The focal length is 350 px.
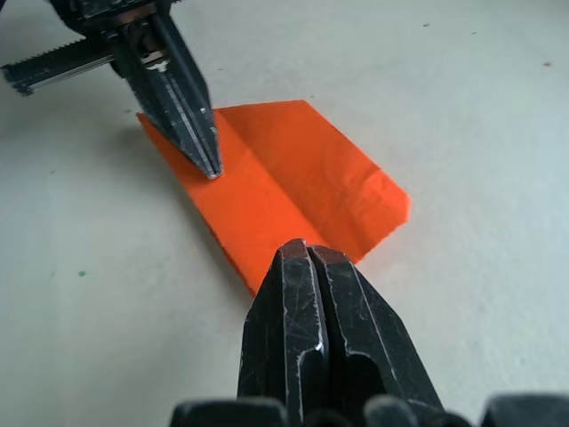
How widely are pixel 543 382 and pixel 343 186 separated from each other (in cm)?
10.3

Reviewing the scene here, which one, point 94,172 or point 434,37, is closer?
point 94,172

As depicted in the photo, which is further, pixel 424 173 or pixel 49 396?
pixel 424 173

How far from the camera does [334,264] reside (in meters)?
0.079

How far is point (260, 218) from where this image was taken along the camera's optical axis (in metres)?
0.154

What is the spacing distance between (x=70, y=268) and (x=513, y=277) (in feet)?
0.649

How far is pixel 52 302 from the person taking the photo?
0.156 metres

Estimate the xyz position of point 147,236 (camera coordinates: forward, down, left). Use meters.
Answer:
(0.171, 0.012, 0.068)

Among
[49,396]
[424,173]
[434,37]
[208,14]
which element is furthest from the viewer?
[208,14]

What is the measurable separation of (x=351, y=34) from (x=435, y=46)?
5.4 cm

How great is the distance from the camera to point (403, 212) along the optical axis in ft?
0.502

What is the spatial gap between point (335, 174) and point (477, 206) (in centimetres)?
6.8

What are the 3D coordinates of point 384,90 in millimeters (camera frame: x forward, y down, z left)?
(203, -70, -58)

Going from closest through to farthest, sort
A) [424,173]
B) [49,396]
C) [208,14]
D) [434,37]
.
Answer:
[49,396], [424,173], [434,37], [208,14]

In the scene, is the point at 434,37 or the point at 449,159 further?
the point at 434,37

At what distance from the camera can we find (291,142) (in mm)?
176

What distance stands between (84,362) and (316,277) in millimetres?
120

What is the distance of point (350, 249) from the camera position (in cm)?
14.4

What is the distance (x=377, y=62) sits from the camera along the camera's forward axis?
0.215 metres

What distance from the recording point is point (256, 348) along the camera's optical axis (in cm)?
6.1

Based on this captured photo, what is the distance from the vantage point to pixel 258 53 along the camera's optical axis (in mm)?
231

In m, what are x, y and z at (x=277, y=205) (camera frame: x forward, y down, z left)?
(0.158, -0.002, 0.003)

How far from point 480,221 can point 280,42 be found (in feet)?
0.552
